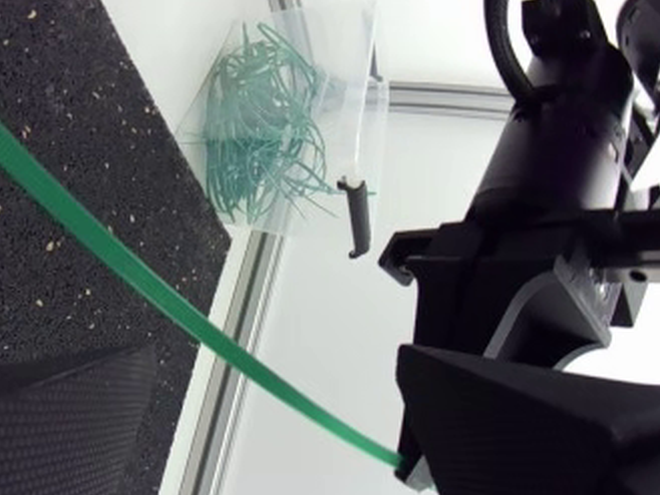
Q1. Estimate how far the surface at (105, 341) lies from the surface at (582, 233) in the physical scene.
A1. Approximately 31.4cm.

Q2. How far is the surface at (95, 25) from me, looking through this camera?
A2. Approximately 25.2cm.

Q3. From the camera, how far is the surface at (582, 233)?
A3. Approximately 12.3cm.

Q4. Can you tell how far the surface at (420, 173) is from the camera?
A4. Approximately 70.7cm.

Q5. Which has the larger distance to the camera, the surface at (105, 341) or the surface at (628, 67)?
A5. The surface at (105, 341).

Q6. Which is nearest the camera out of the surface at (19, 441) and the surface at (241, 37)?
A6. The surface at (19, 441).

